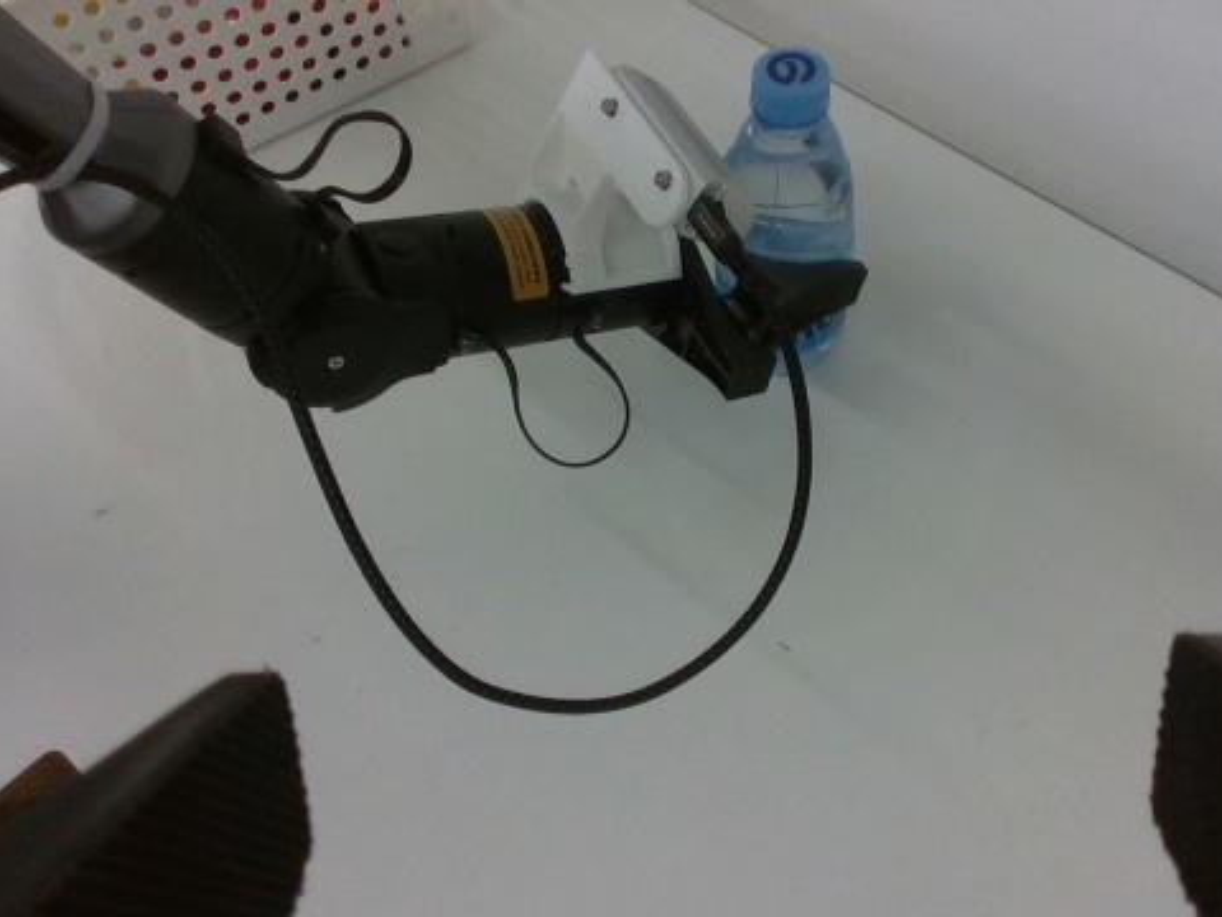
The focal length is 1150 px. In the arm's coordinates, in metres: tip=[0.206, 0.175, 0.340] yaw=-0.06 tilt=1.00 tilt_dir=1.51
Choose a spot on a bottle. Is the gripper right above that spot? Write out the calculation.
Bottle: pixel (785, 154)
Where the gripper would land: below the picture
Error right in the picture ≈ 0.034 m
Error up in the picture ≈ 0.351 m
Picture right, in the arm's axes = (cos(yaw), sin(yaw)) = (cos(-0.06), sin(-0.06)) = (0.998, -0.060)
Picture up, in the arm's axes = (-sin(yaw), cos(yaw)) = (0.060, 0.998)
Move = error right · picture right + error up · picture up = 0.034 · (0.998, -0.060) + 0.351 · (0.060, 0.998) = (0.055, 0.348) m
New position = tip + move = (0.206, 0.175) + (0.055, 0.348) = (0.261, 0.523) m
Length of the move = √(0.055² + 0.348²) = 0.352 m
Lined up (within 0.02 m)? 0.352 ≥ 0.02, so no
